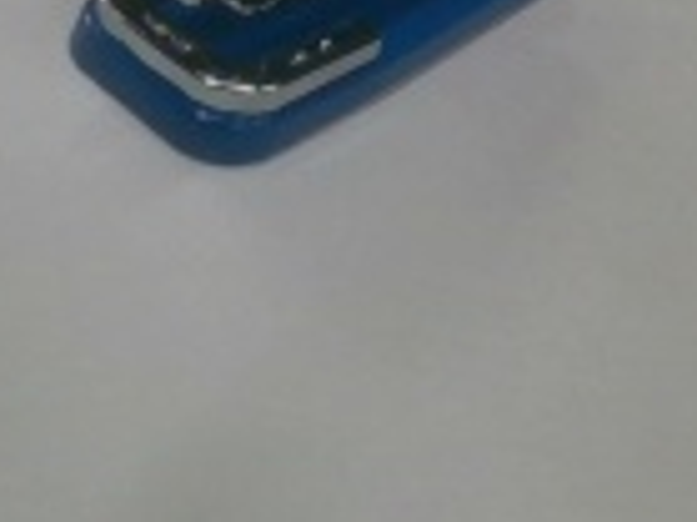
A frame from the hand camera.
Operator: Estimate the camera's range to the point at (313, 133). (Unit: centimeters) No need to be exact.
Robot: I'd say 24cm.
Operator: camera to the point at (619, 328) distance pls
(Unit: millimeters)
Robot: 224mm or so.
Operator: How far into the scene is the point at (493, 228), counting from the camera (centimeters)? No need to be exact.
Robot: It's roughly 24cm from the lens.
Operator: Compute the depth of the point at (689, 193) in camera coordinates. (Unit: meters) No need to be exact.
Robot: Maybe 0.26m.
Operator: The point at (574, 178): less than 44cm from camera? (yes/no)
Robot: yes
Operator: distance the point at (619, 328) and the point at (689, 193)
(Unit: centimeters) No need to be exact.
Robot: Around 5cm.
